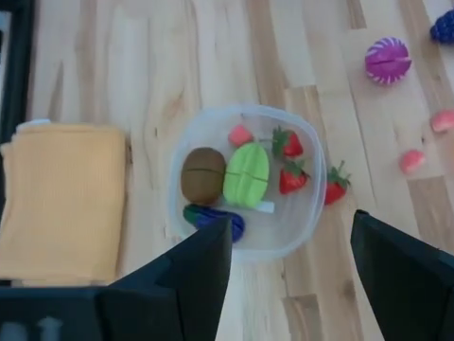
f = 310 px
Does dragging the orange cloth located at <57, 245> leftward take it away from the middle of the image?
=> yes
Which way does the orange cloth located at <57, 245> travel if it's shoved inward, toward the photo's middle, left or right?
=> right
